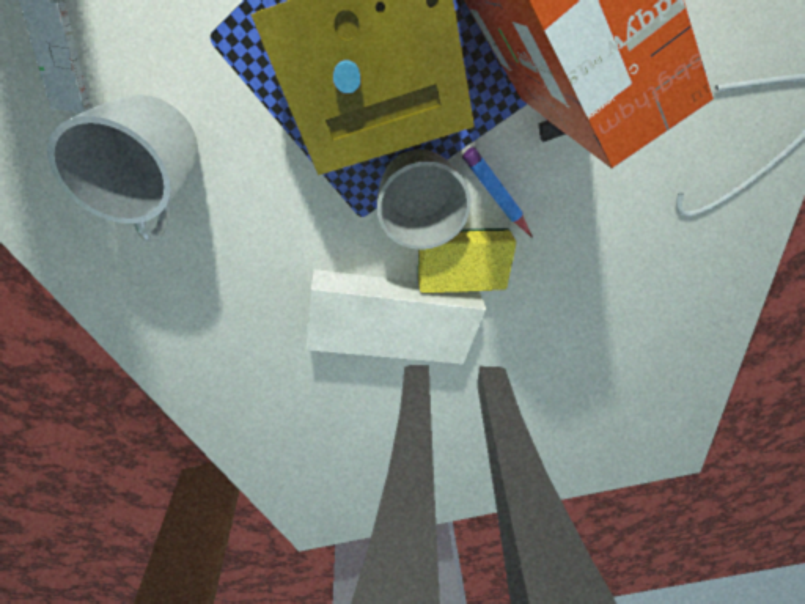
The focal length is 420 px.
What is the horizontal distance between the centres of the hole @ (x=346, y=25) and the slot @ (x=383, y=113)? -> 6.6 cm
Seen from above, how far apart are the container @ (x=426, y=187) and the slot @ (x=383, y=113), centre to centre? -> 10.5 cm
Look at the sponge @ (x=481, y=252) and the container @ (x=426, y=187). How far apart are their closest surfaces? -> 0.9 cm
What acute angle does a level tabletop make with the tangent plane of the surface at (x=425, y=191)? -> 0 degrees
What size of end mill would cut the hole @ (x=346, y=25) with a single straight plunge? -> 1.9 cm
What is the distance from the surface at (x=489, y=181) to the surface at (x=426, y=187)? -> 6.9 cm
